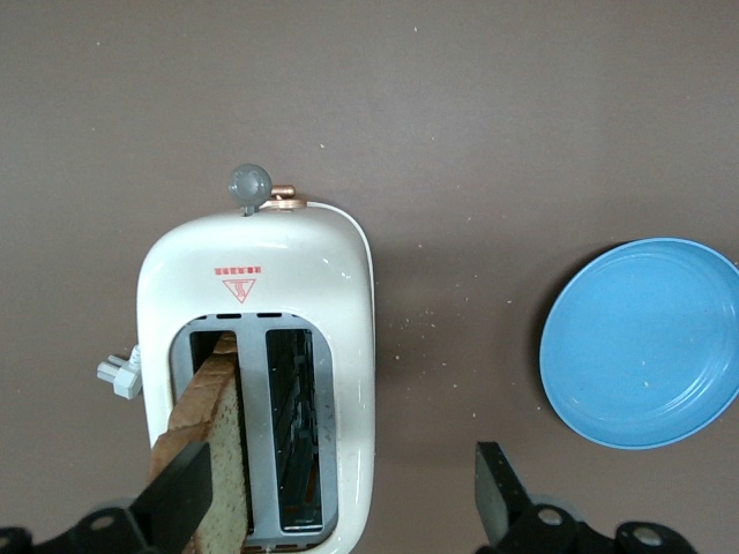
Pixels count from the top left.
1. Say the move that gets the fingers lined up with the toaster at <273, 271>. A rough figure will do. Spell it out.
left by forty-two millimetres, up by sixty-one millimetres
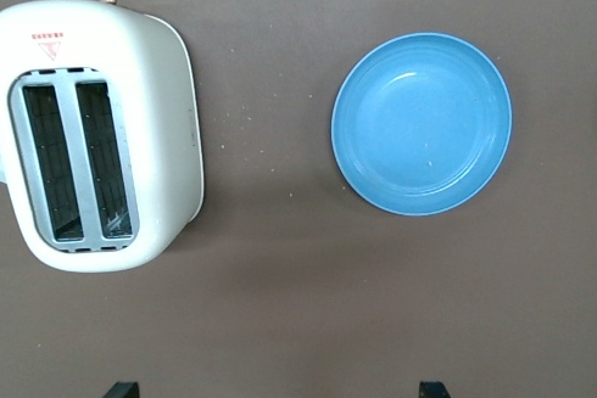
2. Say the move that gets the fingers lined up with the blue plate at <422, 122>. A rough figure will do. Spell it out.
right by one hundred thirty-five millimetres, up by one hundred thirty-two millimetres
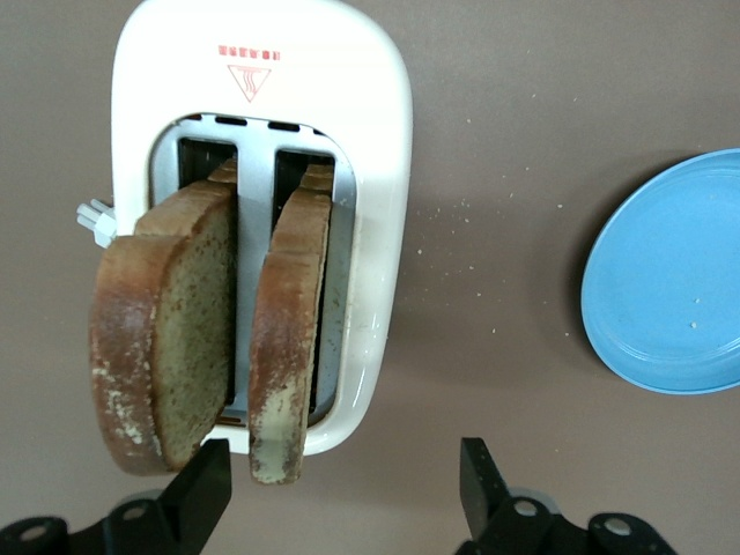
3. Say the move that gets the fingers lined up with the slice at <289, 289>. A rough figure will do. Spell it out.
left by sixteen millimetres, up by sixty-two millimetres
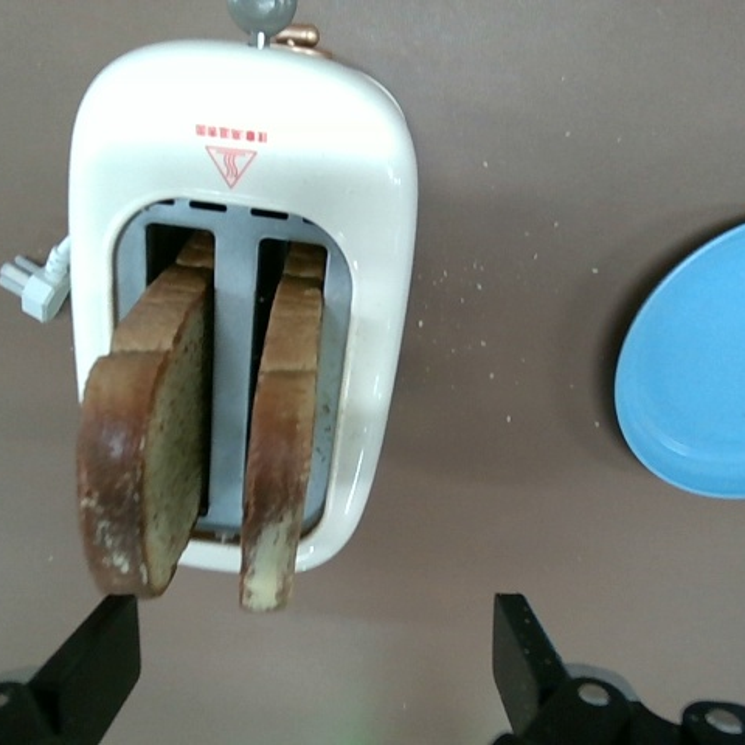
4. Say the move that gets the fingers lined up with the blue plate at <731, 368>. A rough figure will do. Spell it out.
right by two hundred sixty-one millimetres, up by forty-eight millimetres
